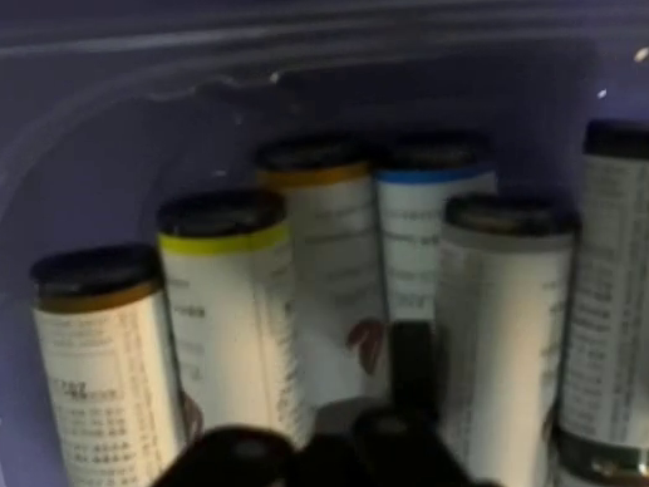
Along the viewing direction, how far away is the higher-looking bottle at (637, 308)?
Approximately 15.2cm.
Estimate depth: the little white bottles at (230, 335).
Approximately 16.6cm.
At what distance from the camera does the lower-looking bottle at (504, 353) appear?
Approximately 15.8cm.
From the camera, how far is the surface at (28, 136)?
Approximately 21.2cm.
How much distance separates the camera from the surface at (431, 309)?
Approximately 17.1cm.
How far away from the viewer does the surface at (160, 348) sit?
Approximately 17.4cm.
